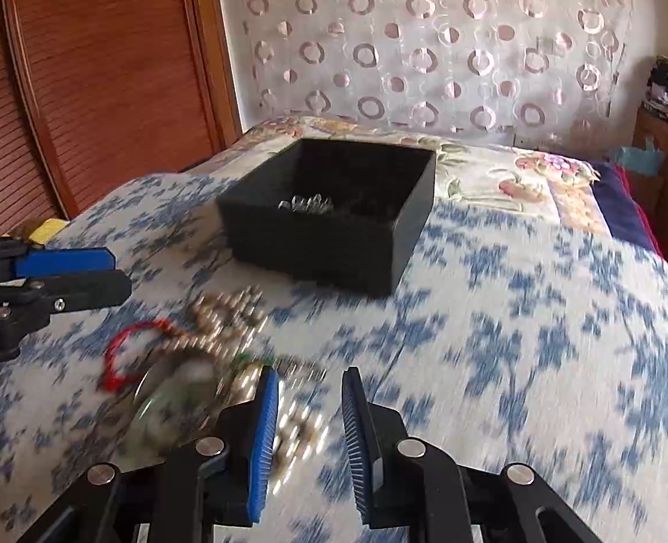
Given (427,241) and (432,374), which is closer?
(432,374)

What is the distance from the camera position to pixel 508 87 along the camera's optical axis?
1.603 meters

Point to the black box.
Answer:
[335, 212]

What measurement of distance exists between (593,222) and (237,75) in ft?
7.153

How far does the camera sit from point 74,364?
19.9 cm

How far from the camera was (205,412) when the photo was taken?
0.172 metres

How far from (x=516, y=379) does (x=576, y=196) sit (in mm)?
1033

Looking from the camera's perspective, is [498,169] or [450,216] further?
[498,169]

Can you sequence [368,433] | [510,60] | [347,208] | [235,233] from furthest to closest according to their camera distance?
[510,60]
[347,208]
[235,233]
[368,433]

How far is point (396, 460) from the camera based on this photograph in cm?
7.6

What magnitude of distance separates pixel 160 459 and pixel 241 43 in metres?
2.407

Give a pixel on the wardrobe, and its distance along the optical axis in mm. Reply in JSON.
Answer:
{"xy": [49, 42], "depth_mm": 559}

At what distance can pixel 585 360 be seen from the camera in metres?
0.174

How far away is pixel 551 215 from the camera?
0.827m

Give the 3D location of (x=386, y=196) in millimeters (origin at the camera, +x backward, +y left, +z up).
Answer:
(-306, -46, 65)

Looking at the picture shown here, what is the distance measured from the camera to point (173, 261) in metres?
0.282

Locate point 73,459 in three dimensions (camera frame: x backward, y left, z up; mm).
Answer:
(-143, 148, -106)

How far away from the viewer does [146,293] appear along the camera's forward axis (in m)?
0.252

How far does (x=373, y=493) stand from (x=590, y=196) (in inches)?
47.47
